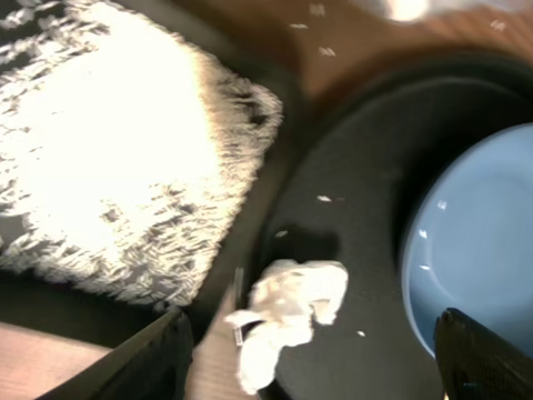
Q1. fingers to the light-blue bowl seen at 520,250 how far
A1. approx. 12.1 inches

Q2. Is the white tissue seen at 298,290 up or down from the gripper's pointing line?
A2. down

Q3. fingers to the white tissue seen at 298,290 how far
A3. approx. 5.8 inches

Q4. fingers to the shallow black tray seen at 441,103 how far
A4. approx. 9.3 inches

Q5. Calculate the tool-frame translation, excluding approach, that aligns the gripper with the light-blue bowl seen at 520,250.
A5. right 7.6 inches and down 4.5 inches

